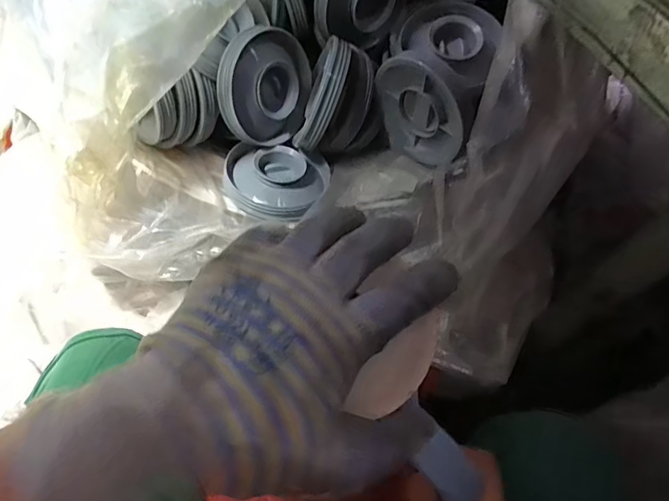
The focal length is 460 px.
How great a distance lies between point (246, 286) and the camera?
0.648ft

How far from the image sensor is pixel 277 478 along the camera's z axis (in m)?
0.171

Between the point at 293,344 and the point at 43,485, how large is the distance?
9.3cm

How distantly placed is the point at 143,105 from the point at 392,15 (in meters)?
0.361

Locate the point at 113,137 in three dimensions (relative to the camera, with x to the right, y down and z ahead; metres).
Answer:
(-0.217, -0.111, 0.454)

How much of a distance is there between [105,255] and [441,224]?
358mm

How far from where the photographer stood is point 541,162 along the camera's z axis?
462 millimetres

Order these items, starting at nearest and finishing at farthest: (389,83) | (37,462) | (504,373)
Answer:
(37,462) < (504,373) < (389,83)

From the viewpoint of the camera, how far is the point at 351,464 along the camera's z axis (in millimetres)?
179

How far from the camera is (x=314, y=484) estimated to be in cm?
17.3

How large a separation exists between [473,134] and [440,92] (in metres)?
0.061

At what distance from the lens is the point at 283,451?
0.170m

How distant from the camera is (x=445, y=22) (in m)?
0.578

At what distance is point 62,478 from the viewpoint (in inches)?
6.01

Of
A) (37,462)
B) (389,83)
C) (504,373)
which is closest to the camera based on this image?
(37,462)

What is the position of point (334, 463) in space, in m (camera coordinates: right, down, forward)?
(0.000, 0.081, 0.176)

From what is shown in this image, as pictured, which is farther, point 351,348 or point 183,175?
point 183,175

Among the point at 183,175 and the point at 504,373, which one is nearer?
the point at 504,373

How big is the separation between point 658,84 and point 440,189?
24.4 cm

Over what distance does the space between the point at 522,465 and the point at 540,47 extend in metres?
0.409

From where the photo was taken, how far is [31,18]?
1.465 feet

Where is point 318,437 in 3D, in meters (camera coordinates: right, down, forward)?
(-0.006, 0.071, 0.175)

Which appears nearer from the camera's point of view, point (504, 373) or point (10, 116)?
point (504, 373)
